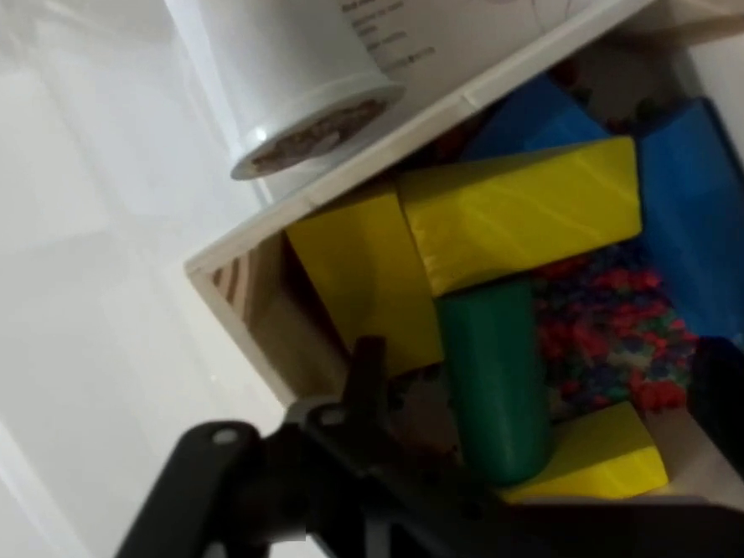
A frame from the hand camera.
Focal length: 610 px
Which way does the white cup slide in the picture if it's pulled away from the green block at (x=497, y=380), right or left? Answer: left
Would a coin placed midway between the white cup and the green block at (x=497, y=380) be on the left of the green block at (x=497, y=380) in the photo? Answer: yes
